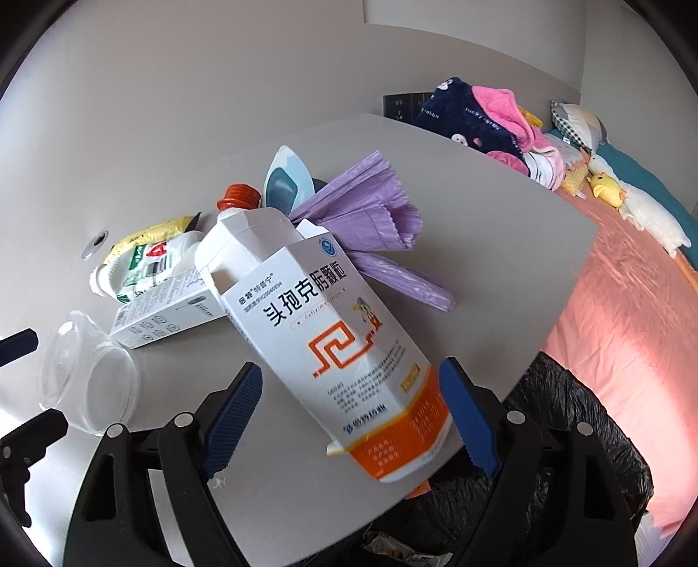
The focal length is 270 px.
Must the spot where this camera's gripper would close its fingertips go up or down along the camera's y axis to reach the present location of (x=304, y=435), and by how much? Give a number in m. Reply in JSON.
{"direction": "down", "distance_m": 0.040}

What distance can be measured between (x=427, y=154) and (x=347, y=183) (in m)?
0.285

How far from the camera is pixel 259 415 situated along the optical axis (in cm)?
13.8

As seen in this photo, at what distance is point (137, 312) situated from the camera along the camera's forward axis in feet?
0.459

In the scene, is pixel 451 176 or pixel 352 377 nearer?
pixel 352 377

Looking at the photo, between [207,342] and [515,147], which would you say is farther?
[515,147]

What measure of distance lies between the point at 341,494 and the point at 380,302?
103mm

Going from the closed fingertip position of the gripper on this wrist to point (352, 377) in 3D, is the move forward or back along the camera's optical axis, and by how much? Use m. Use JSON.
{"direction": "back", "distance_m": 0.023}

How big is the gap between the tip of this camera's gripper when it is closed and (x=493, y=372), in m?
0.090

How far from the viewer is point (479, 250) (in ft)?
0.683

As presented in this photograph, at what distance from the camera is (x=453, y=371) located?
10.0cm

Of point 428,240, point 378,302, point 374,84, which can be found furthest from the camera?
point 374,84

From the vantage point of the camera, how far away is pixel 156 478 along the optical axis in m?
0.106

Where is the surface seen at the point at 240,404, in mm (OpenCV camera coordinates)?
(-41, 41, 89)

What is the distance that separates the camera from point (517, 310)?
170 mm

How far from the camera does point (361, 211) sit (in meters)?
0.114

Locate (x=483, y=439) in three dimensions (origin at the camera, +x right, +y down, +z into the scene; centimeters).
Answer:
(4.1, 4.5, 6.7)

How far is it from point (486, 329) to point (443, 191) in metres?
0.168

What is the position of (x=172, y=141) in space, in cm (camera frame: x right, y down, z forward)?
(-28.1, -24.0, 30.1)

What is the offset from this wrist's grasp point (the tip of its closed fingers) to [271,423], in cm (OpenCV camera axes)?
(-4.6, 3.7, 0.6)

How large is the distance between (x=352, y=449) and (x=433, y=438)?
3.9cm

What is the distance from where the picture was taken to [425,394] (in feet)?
0.386

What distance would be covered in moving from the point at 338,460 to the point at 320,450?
0.036 feet

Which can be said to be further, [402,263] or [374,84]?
[374,84]

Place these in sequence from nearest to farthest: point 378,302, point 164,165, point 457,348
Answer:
point 378,302 → point 457,348 → point 164,165

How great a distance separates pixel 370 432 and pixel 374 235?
0.289 feet

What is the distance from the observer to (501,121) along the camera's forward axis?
40.2 centimetres
